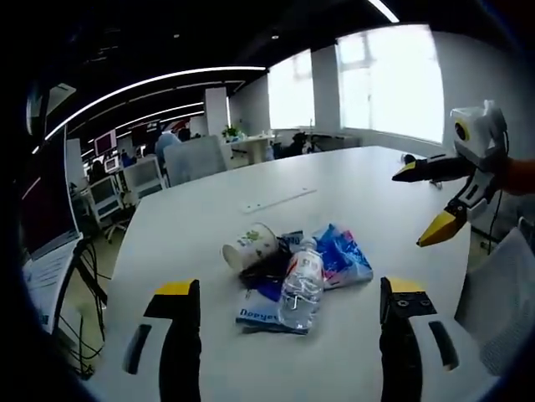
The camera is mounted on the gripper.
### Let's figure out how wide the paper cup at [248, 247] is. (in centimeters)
My estimate is 5.4 centimeters.

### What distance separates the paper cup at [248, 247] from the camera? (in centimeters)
Roughly 27.3 centimeters.

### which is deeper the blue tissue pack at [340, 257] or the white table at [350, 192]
It's the white table.

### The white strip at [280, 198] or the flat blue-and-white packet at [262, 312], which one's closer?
It looks like the flat blue-and-white packet is nearer.

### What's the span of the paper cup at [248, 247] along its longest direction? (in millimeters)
Roughly 97 millimeters.

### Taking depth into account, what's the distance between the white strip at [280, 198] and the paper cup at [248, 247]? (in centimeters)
That's roughly 35.6 centimeters.

